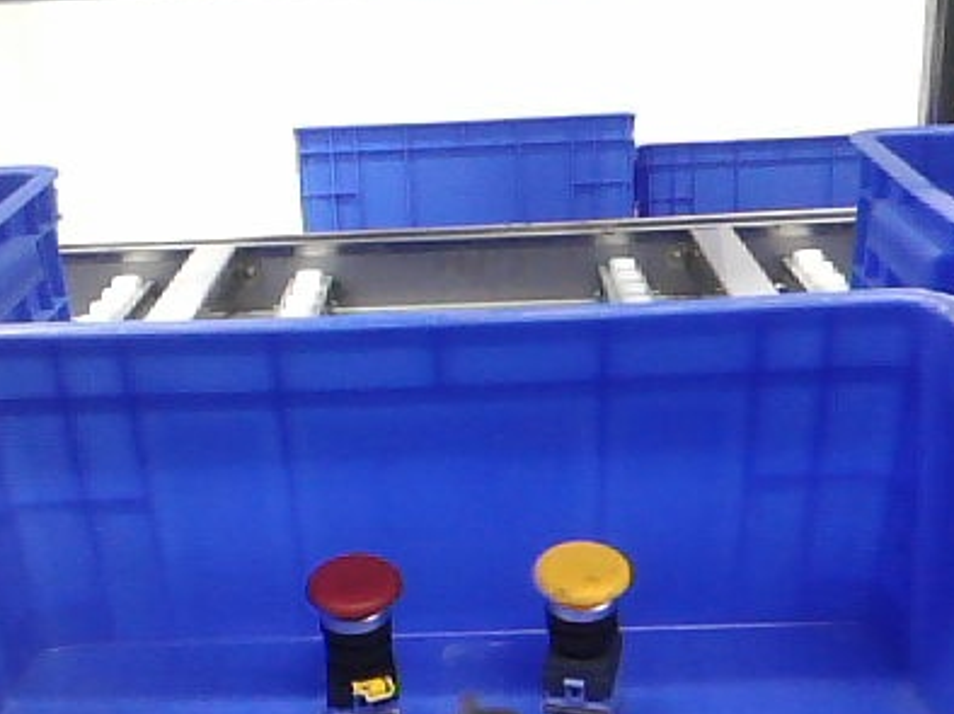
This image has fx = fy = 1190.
[INFO] real distance the yellow button at pixel <582, 574> to the red button at pixel <352, 586>: 0.091 m
[INFO] the red button at pixel <352, 586> real width: 0.037 m
[INFO] the yellow button at pixel <582, 574> real width: 0.038 m
[INFO] the yellow button at pixel <582, 574> depth (from camera): 0.469 m
